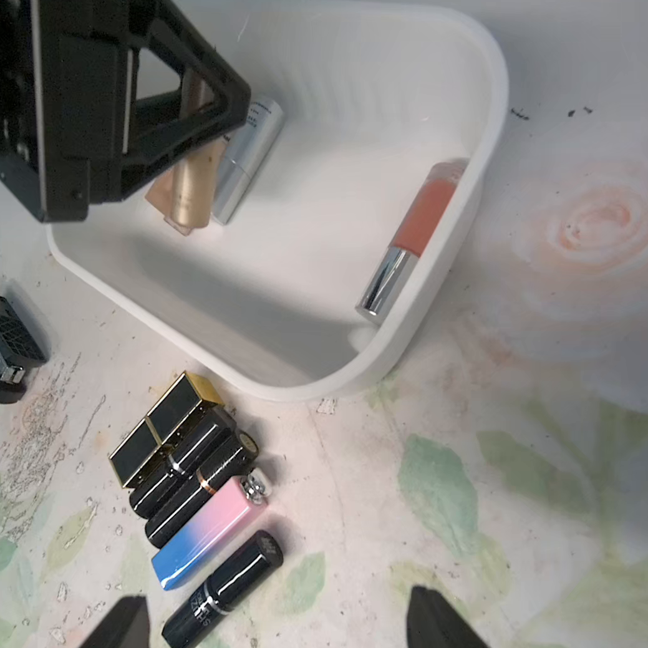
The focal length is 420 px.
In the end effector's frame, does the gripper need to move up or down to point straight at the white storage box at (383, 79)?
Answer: up
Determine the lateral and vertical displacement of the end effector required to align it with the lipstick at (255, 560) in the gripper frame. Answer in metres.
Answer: left: 0.007; down: 0.086
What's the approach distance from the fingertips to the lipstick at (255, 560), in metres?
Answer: 0.086
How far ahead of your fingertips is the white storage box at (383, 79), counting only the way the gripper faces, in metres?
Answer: 0.201
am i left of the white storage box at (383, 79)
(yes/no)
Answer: Yes
